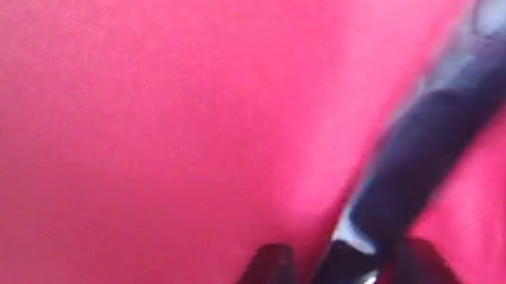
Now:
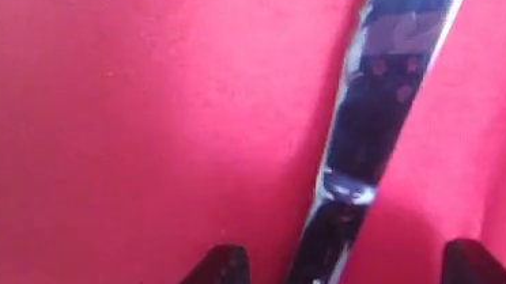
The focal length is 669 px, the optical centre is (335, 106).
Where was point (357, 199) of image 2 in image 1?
moved
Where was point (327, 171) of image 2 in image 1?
moved
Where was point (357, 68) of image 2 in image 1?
moved
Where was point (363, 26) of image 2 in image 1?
moved
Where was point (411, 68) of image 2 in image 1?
moved
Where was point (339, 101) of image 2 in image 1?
moved
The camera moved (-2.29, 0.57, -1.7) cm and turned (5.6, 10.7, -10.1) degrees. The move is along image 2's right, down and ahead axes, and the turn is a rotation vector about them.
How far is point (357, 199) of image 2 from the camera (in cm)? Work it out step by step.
In image 1: it moved, so can't triangulate
Estimated depth: about 11.8 cm
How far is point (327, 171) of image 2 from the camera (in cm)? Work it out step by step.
In image 1: it moved, so can't triangulate
Estimated depth: about 11.7 cm
